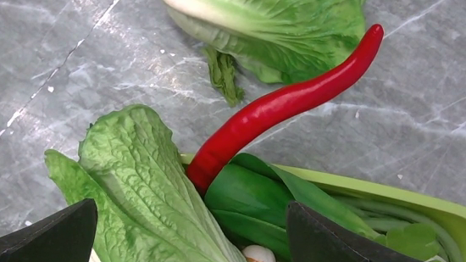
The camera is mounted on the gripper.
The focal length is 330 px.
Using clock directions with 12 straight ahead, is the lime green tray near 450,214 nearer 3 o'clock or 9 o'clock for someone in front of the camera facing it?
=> 9 o'clock
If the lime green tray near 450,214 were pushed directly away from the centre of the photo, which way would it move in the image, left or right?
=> right
